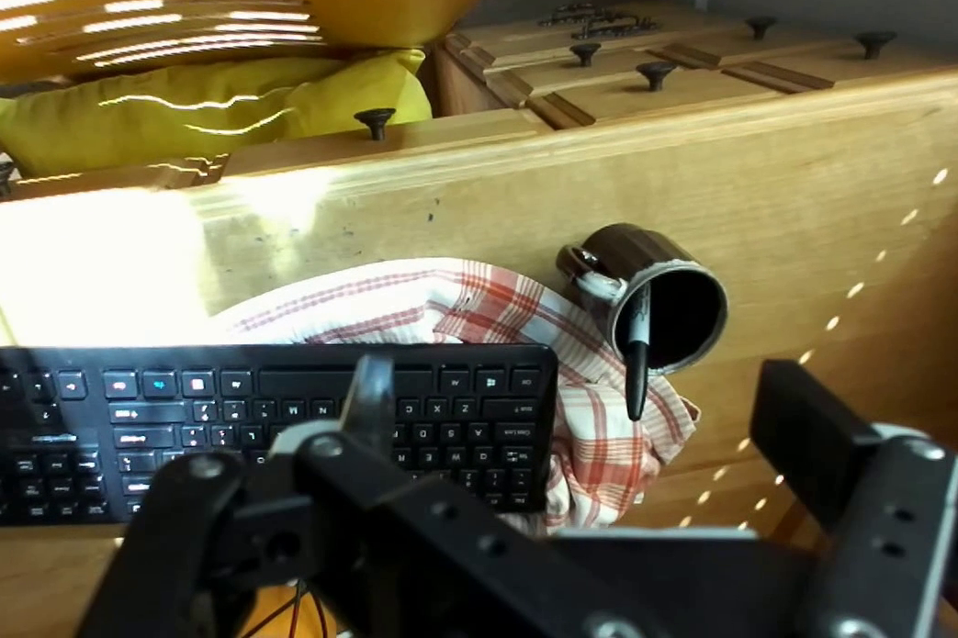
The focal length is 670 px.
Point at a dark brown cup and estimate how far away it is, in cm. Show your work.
Pixel: (628, 258)
Endpoints: (595, 232), (702, 357)
Span in the image = sqrt((702 - 595)**2 + (357 - 232)**2) = 165 px
Real span ~ 10.4 cm
Depth = focal length * real span / span in the image = 670 * 10.4 / 165 = 42.2 cm
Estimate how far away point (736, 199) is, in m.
0.46
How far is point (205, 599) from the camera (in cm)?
8.6
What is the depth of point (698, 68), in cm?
58.0
